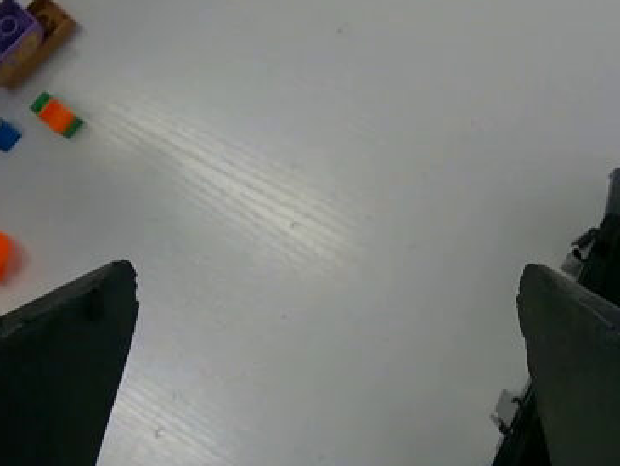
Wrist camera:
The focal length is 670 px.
Operator: To spot the studded purple brick located at x=7, y=36 near the beginning of an edge-to-edge sweep of the photo, should the sweep begin at the right or left edge?
Robot: left
Operator: Suppose the image were accidentally flipped left-to-right. On which side of centre would the studded purple brick located at x=7, y=36 then be, right or left?
Robot: right
